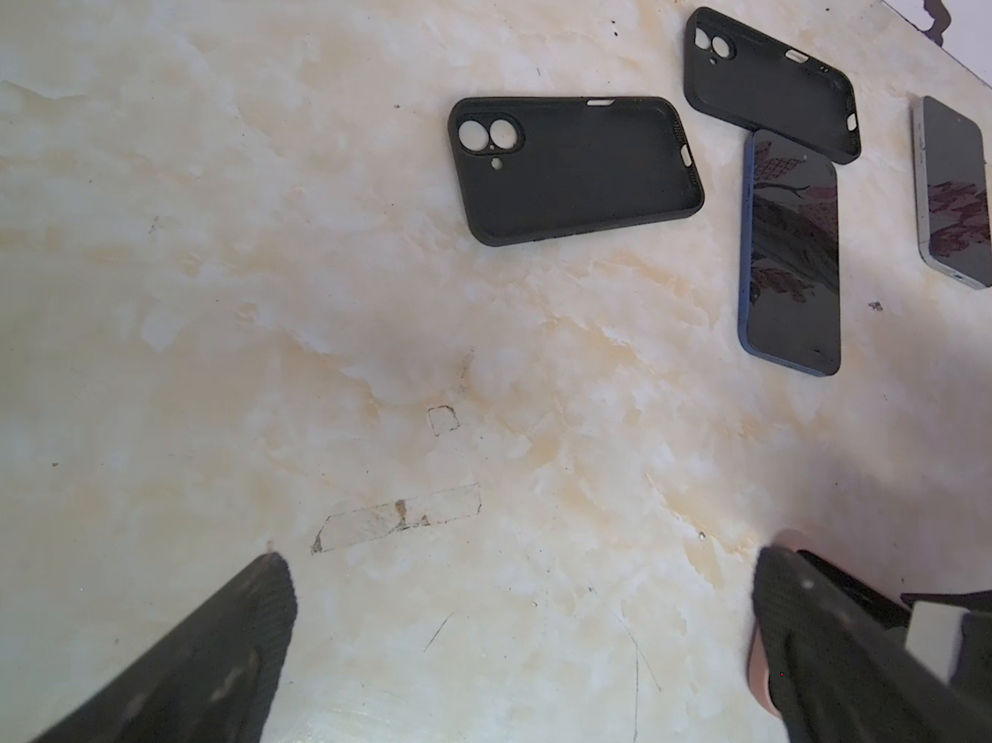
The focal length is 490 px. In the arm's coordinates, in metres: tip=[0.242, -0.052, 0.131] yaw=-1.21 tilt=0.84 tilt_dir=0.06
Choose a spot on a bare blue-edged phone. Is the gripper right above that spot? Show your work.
Bare blue-edged phone: at (792, 254)
Where the gripper would land: (423, 532)
Error right in the image ≈ 0.221 m
Error up in the image ≈ 0.144 m
Image right, in the arm's axes = (cos(yaw), sin(yaw)) = (cos(-1.21), sin(-1.21)) = (0.353, -0.936)
Image up, in the arm's axes = (-sin(yaw), cos(yaw)) = (0.936, 0.353)
Move = error right × image right + error up × image up = 0.221 × (0.353, -0.936) + 0.144 × (0.936, 0.353) = (0.213, -0.156) m
Goal = tip + move = (0.242, -0.052) + (0.213, -0.156) = (0.455, -0.208) m
Distance to move = √(0.213² + (-0.156)²) = 0.264 m
Lined up (within 0.02 m)? 0.264 ≥ 0.02, so no
